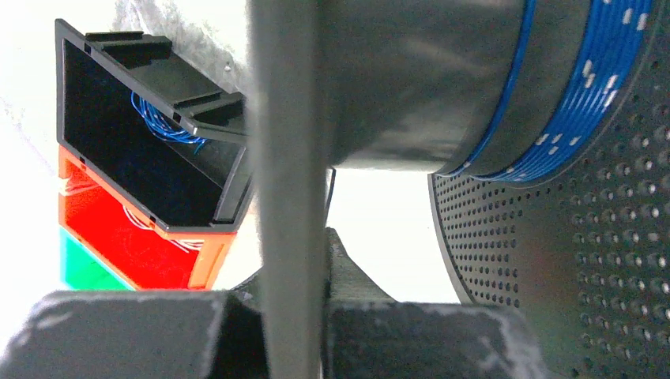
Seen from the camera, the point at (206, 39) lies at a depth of 29.6 cm.
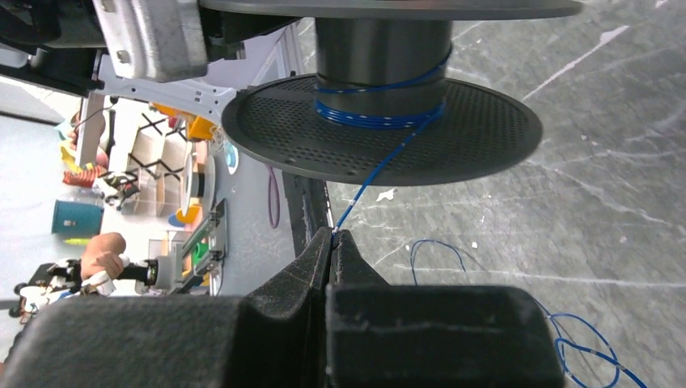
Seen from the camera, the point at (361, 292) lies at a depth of 3.4 cm.
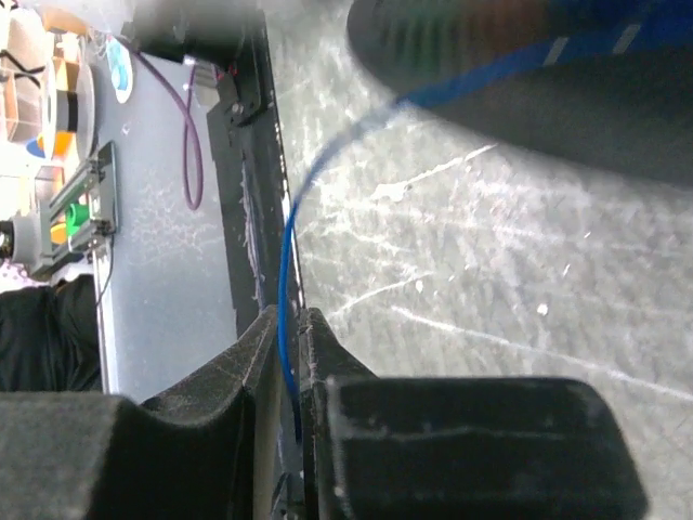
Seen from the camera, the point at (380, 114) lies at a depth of 40.6 cm.
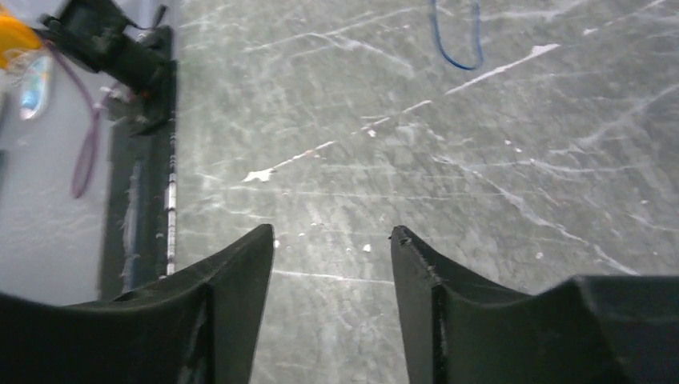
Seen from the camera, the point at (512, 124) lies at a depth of 28.8 cm.
